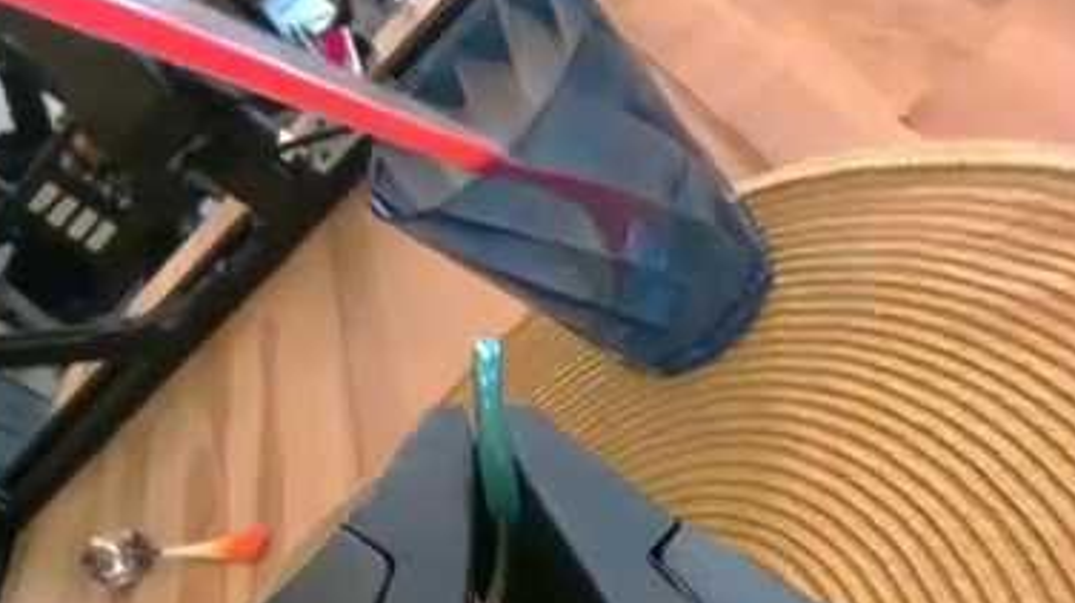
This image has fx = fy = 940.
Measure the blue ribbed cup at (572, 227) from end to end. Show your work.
Physical size ≈ 13.1 cm
Opposite edges: (441, 45), (677, 372)
Apparent size = √((677 - 441)² + (372 - 45)²) = 403 px
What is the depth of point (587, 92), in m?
0.241
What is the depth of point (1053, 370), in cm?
22.1
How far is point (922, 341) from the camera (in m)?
0.251
